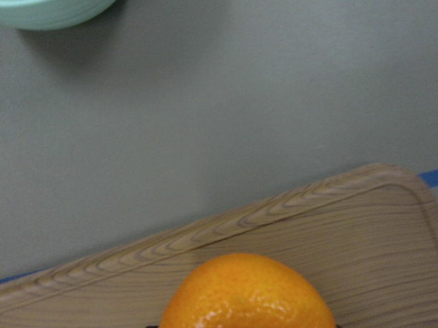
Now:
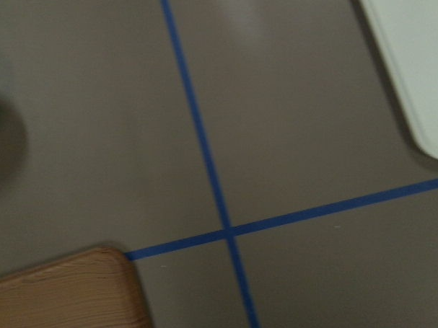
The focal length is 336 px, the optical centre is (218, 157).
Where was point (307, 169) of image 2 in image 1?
out of view
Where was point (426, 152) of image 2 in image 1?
out of view
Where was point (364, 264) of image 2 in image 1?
out of view
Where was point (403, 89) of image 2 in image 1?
out of view
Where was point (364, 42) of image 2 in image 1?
out of view
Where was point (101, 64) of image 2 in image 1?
out of view
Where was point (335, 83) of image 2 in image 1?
out of view
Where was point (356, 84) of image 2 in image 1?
out of view
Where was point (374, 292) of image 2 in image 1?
out of view
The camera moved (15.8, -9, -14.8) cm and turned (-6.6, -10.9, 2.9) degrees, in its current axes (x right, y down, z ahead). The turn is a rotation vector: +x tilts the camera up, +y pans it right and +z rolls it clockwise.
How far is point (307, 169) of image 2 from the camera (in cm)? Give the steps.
In image 1: out of view, so can't triangulate
Depth by eye ≈ 36.7 cm
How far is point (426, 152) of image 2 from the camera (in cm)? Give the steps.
In image 1: out of view, so can't triangulate
Depth by eye ≈ 34.8 cm
